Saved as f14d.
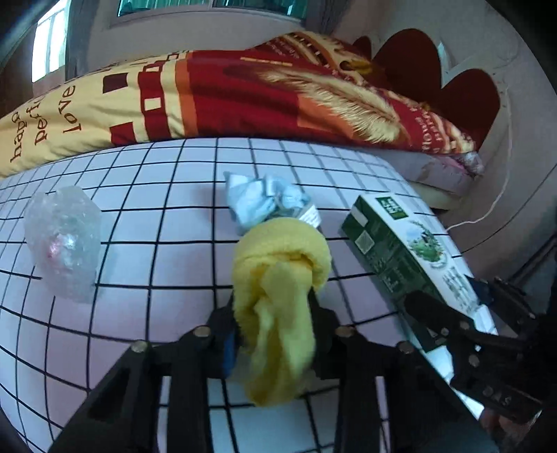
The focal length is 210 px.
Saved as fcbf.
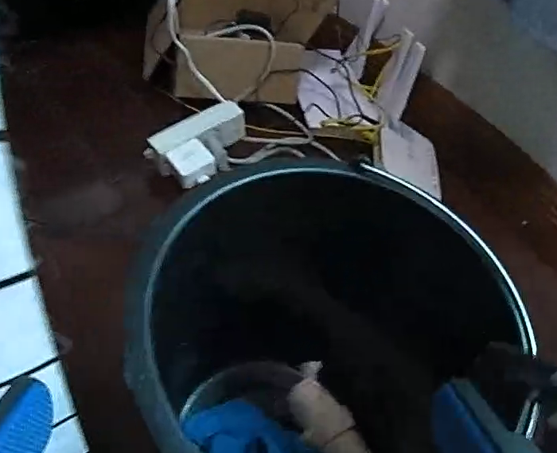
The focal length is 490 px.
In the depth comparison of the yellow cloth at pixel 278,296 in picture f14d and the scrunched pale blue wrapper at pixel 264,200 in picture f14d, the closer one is the yellow cloth.
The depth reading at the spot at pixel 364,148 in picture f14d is 14 in.
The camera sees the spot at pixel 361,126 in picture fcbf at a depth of 28 in.
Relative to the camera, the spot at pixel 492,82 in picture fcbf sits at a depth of 29 in.
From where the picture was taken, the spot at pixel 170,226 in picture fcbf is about 10 in away.
